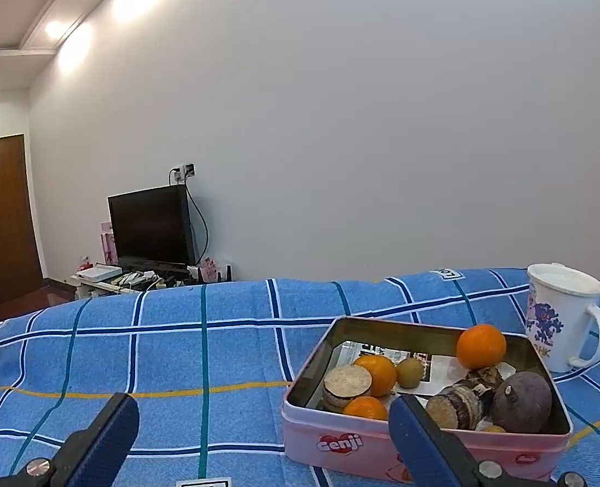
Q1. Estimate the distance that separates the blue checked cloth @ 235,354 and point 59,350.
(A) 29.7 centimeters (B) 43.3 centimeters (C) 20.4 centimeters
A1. C

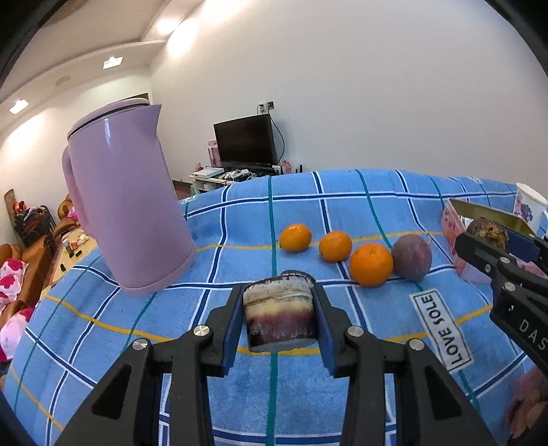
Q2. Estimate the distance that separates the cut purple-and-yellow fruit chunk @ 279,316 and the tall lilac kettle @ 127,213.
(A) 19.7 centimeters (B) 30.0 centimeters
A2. A

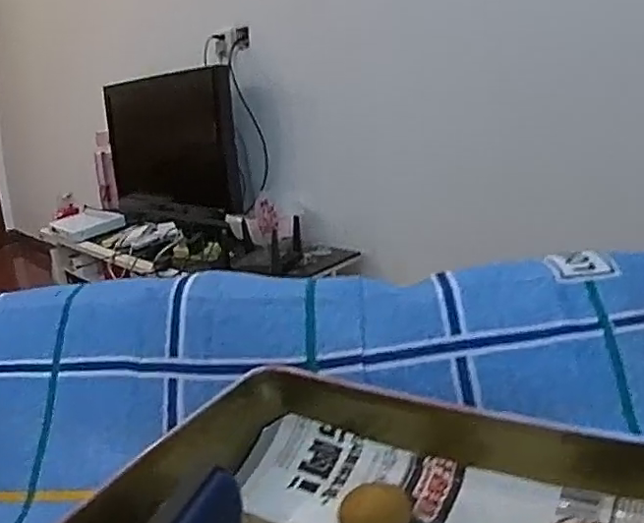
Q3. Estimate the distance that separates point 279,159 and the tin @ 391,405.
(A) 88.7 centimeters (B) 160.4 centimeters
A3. B

